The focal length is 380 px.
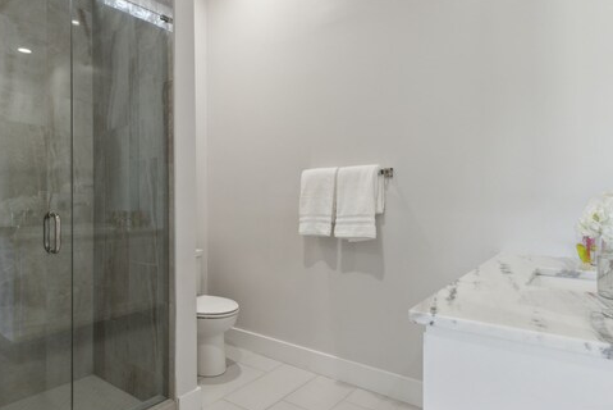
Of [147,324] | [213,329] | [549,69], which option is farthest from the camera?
[213,329]

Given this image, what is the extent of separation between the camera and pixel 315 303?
2.37 meters

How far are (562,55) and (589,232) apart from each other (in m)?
1.05

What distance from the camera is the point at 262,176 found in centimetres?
262

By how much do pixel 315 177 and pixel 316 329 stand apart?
94 centimetres

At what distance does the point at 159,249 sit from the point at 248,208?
34.7 inches

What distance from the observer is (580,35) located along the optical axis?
5.02ft

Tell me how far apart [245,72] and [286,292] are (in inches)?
60.9

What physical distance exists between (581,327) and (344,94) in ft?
5.71

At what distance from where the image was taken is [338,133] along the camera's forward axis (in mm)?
2249

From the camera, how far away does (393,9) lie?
6.64ft

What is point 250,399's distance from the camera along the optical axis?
6.77 feet

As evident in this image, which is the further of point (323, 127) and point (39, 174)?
point (323, 127)

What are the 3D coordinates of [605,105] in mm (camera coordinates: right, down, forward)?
(1193, -395, 1484)

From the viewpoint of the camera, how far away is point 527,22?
5.41 ft

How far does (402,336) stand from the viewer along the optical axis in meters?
2.02

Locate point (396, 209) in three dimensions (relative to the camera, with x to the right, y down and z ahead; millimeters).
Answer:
(485, 24, 2045)

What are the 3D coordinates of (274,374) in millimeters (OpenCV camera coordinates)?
(-195, 1041, 2343)

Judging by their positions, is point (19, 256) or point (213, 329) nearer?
point (19, 256)

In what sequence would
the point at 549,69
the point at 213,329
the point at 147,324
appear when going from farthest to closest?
1. the point at 213,329
2. the point at 147,324
3. the point at 549,69

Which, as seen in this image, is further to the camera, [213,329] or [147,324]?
[213,329]

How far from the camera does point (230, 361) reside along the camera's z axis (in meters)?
2.53

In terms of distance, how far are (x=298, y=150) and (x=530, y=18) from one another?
138 cm
